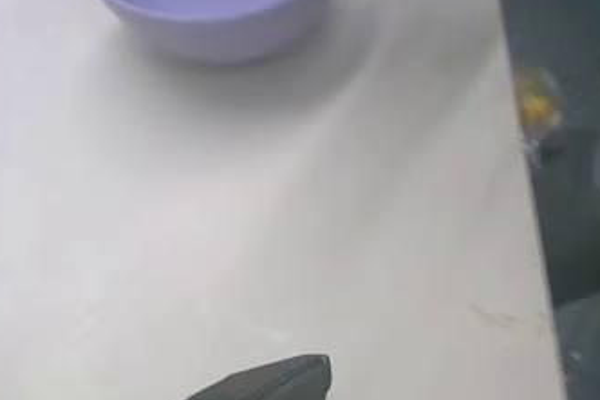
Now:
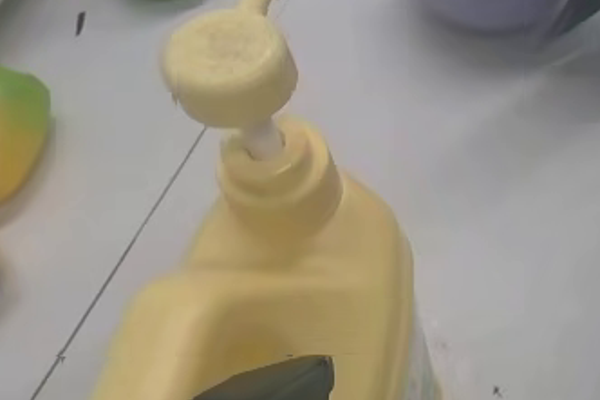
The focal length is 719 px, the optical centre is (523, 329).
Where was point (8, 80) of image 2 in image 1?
out of view
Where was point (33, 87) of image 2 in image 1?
out of view
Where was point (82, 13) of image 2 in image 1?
out of view
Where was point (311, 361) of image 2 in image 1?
on the gripper
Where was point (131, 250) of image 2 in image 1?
out of view
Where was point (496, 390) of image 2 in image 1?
out of view
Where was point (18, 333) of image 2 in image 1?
out of view
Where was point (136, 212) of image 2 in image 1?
out of view
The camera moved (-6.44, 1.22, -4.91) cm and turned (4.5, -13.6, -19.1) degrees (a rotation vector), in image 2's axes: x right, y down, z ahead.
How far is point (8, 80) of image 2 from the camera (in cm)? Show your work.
Same point in image 1: out of view, so can't triangulate
Depth ≈ 38.4 cm
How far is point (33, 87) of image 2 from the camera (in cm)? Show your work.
Same point in image 1: out of view, so can't triangulate
Depth ≈ 39.4 cm
